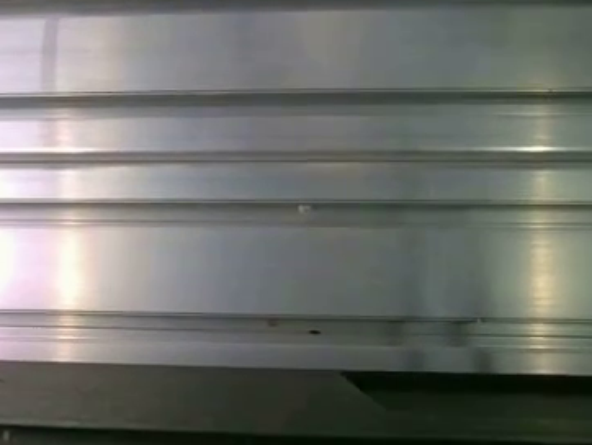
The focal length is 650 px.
A string stretched from the spot at pixel (267, 221) to the slatted table seen at (257, 157) would measure 0.023 meters.
Between the spot at pixel (231, 62) and the spot at pixel (473, 259), the distance is 0.109 meters.
The slatted table seen at (257, 157) is at a depth of 0.233 meters.
The camera is separated from the spot at pixel (154, 54) by 0.233 meters.
In camera coordinates, the spot at pixel (558, 22) has a depth of 0.232 meters.
The distance between the lens and the spot at pixel (336, 267) is 0.230 meters.
